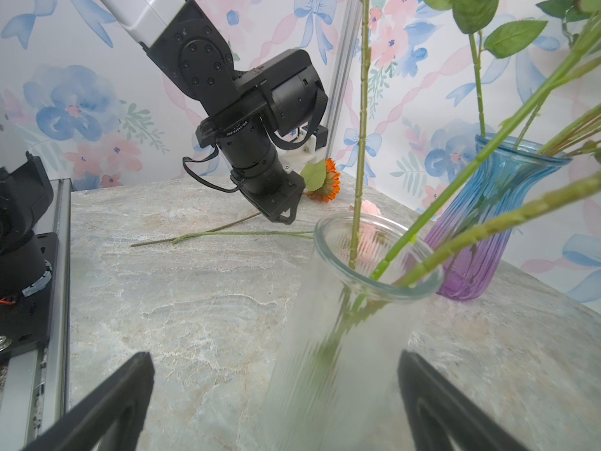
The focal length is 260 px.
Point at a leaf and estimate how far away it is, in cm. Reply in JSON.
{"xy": [514, 35], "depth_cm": 29.1}
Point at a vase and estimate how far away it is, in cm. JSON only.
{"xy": [514, 168], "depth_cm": 31.6}
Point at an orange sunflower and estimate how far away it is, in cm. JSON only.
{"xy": [325, 194], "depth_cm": 61.9}
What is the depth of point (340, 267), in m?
0.12
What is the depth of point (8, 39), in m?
0.44
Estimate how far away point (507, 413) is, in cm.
27.8
